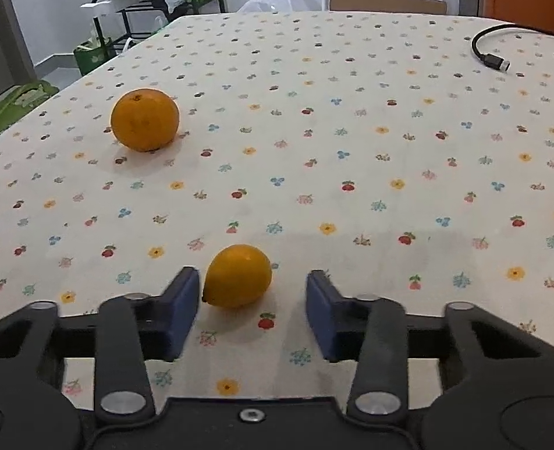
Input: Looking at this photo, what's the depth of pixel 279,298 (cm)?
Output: ~17.5 cm.
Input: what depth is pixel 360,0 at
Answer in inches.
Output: ~56.3 in.
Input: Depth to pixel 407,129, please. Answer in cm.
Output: ~25.0 cm.
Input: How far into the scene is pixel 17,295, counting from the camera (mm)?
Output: ~185 mm.
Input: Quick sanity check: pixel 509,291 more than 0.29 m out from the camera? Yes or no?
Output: No.
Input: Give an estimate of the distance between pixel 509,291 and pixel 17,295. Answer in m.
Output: ~0.224 m.
